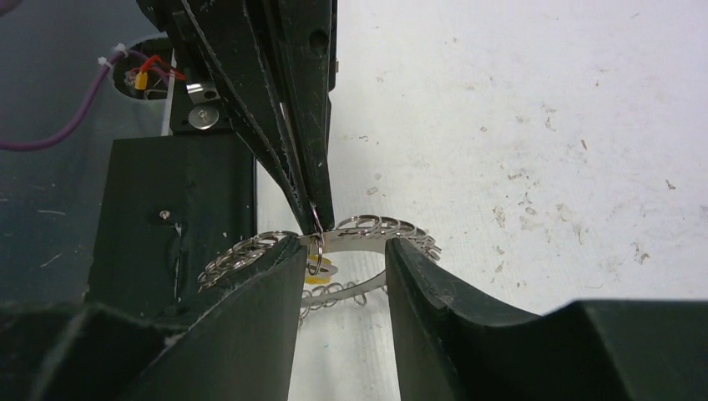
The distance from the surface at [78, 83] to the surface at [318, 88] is 37.7cm.
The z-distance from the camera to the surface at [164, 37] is 42.4cm.
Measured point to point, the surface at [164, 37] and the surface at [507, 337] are 49.6cm apart.
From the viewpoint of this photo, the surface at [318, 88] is 14.4cm away.
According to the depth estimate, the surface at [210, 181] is 34.1cm from the camera.
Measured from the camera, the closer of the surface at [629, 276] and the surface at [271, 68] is the surface at [271, 68].
